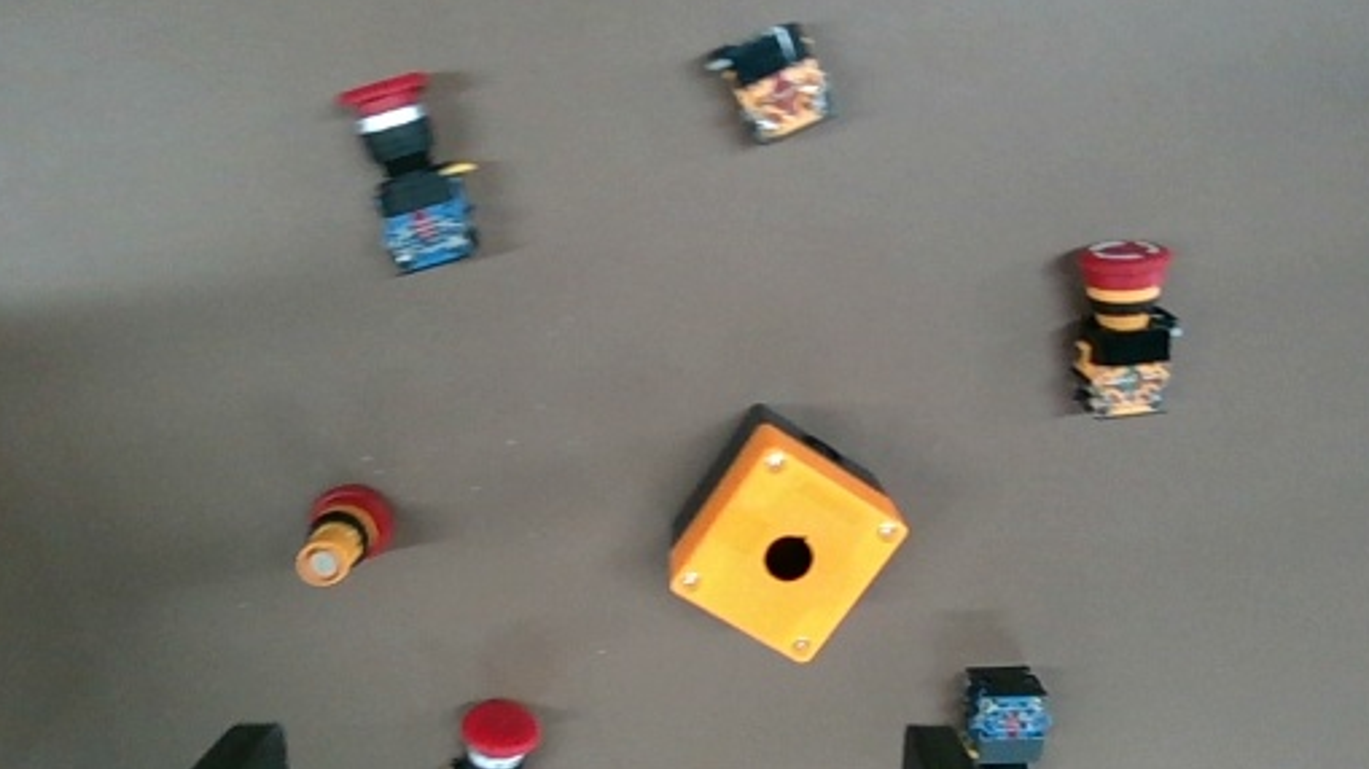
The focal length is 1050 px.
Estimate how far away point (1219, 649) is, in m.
0.532
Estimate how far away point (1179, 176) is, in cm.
46.2
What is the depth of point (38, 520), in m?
0.497
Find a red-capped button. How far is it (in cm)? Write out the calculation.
Location: (498, 727)
Endpoints: (463, 728), (539, 728)
Span in pixels = 539 - 463 = 76 px
Physical span ≈ 3.7 cm
Distance = focal length * physical span / span in pixels = 1050 * 3.7 / 76 = 51.1 cm
